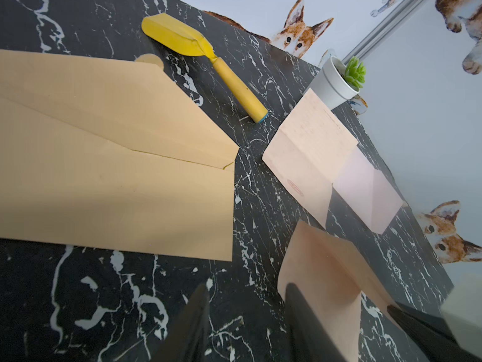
Along the tool's pointing axis, how far past the tip is the yellow shovel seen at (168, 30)? Give it in mm. Roughly is fine. Return JSON. -> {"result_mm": 258}
Where does the yellow shovel sit, left or right, with respect to the gripper? Return JSON. -> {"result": "left"}
Determine the vertical component, in the gripper camera image, of the yellow shovel's offset from the gripper's pointing line. Give it in mm. Roughly is fine. Return JSON. Use signs: + is up. -> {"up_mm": 122}
how far forward must the claw go to be level with the brown envelope seen at (314, 255)
Give it in mm. Roughly is fine. Return JSON. -> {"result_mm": 136}
